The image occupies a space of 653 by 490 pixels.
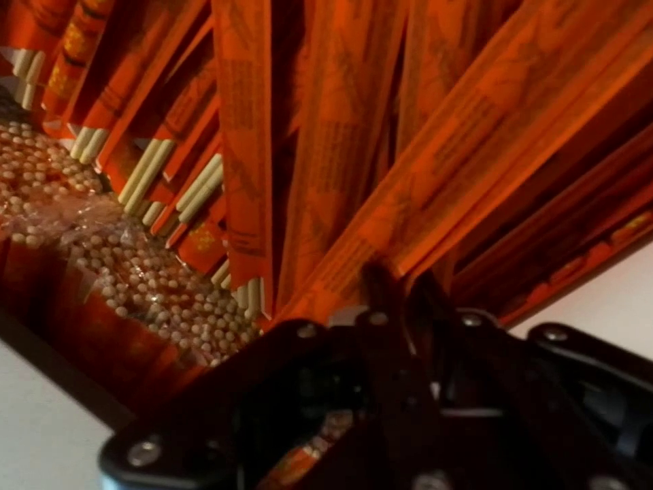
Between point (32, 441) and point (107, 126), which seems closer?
point (32, 441)

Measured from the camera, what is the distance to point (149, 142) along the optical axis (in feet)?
0.724

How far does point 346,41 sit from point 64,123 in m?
0.155

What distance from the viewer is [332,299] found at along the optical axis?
17.3 centimetres

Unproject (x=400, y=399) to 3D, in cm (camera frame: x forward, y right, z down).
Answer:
(9.1, 1.3, 2.8)

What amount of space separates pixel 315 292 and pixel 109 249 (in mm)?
112

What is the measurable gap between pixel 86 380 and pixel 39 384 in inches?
0.72

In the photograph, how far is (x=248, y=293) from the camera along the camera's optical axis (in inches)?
9.05

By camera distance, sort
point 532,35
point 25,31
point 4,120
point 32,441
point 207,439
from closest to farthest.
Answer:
point 207,439 < point 532,35 < point 32,441 < point 25,31 < point 4,120

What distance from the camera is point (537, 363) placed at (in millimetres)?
105

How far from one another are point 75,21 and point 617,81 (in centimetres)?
18.8

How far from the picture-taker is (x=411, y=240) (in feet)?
0.504

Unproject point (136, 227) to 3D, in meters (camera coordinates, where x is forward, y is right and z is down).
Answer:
(0.242, -0.094, -0.009)

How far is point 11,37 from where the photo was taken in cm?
22.2

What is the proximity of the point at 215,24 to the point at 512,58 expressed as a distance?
93 millimetres

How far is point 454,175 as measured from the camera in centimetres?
14.4

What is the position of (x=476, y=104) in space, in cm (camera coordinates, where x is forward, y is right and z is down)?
(13.2, 3.9, -3.7)

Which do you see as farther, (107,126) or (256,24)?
(107,126)

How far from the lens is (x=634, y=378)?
4.18 inches

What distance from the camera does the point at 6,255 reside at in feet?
0.709

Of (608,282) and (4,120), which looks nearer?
(608,282)

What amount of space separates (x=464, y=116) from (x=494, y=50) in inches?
0.68

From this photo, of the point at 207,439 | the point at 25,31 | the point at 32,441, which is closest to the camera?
the point at 207,439
